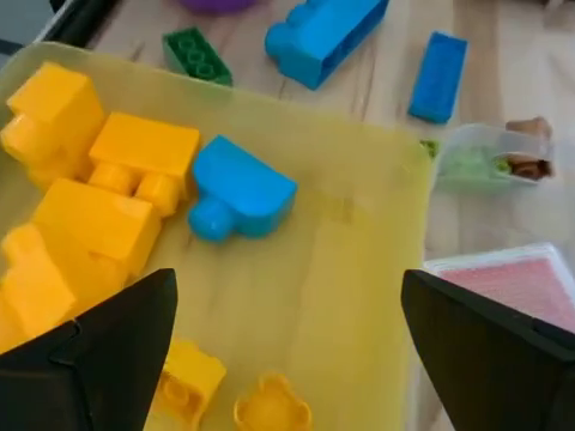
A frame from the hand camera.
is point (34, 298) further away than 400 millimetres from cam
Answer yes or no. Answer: no
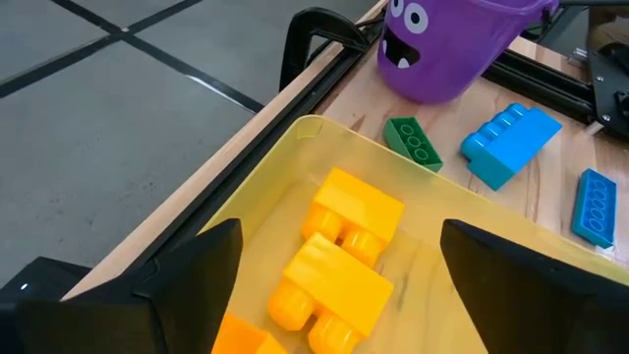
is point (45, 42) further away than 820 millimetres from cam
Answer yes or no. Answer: yes
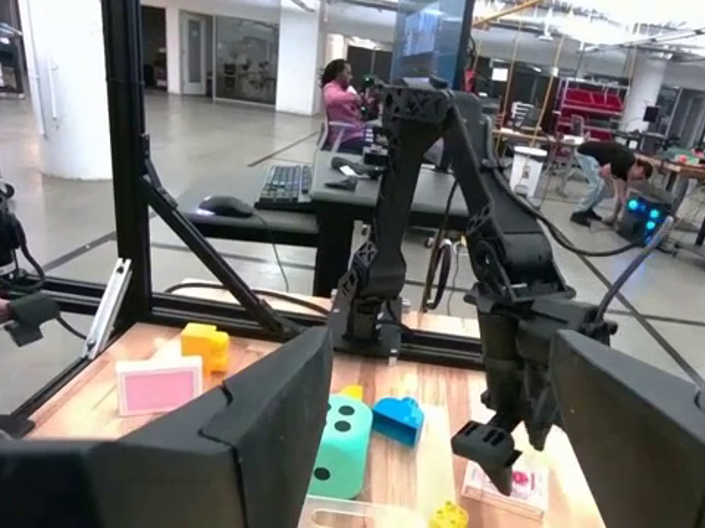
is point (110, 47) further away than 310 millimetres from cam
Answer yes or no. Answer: yes
